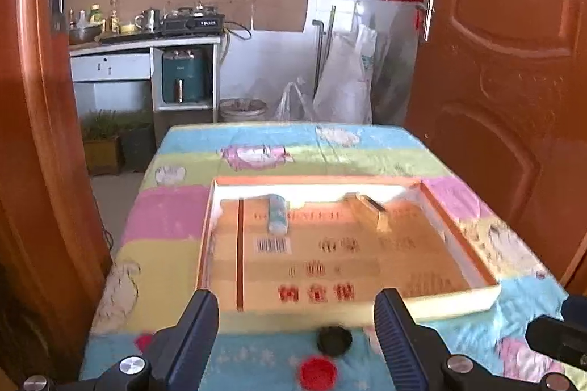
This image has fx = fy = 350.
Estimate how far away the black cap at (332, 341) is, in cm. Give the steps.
True size ≈ 3.1 cm
Endpoints: (315, 341), (352, 341)
Apparent size = 352 - 315 = 37 px
Distance from the camera = focal length * true size / apparent size = 350 * 3.1 / 37 = 29.3 cm
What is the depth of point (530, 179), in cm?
67.4
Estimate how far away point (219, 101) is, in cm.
187.5
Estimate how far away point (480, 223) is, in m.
0.468
